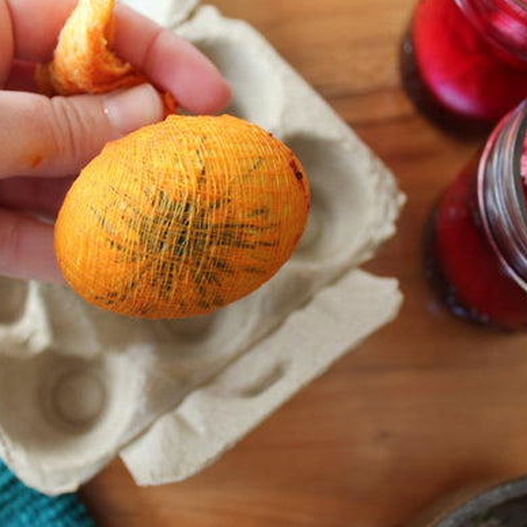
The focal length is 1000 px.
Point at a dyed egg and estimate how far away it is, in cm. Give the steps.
Position in the image: (182, 216)
Edge pixels: (57, 260), (304, 175)
Span in pixels = sqrt((304 - 57)**2 + (260 - 175)**2) = 261 px
Actual span ~ 5.7 cm
Distance from the camera = focal length * actual span / span in pixels = 1000 * 5.7 / 261 = 21.8 cm
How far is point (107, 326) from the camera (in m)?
0.297
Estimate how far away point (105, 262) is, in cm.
21.9
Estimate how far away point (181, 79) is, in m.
0.277
